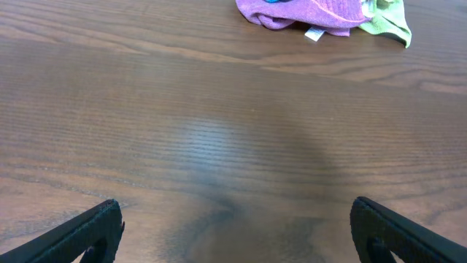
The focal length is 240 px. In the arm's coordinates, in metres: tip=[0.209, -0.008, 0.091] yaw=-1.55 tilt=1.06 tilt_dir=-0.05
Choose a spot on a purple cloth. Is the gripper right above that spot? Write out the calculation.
Purple cloth: pixel (336, 14)
Going straight down, the gripper lands at: (215, 255)
Error right in the image: about 0.153 m
Error up in the image: about 0.296 m
Image right, in the arm's axes = (cos(yaw), sin(yaw)) = (cos(-1.55), sin(-1.55)) = (0.021, -1.000)
Image up, in the arm's axes = (-sin(yaw), cos(yaw)) = (1.000, 0.021)
Move = error right * image right + error up * image up = 0.153 * (0.021, -1.000) + 0.296 * (1.000, 0.021) = (0.299, -0.147) m
Target = tip + move = (0.209, -0.008) + (0.299, -0.147) = (0.508, -0.155) m
Length of the move = sqrt(0.299^2 + (-0.147)^2) = 0.333 m
Lined up (within 0.02 m)? 0.333 >= 0.02, so no
